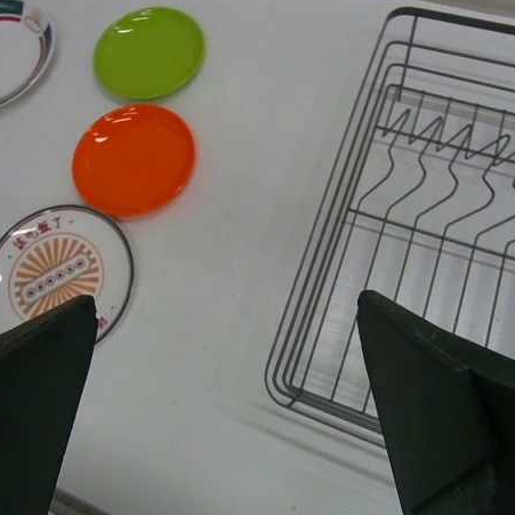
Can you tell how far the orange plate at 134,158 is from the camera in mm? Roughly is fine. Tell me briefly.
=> The camera is separated from the orange plate at 134,158 by 544 millimeters.
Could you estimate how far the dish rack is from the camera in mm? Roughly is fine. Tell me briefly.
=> The dish rack sits 485 millimeters from the camera.
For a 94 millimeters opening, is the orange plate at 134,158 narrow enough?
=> no
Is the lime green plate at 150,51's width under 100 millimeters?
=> no
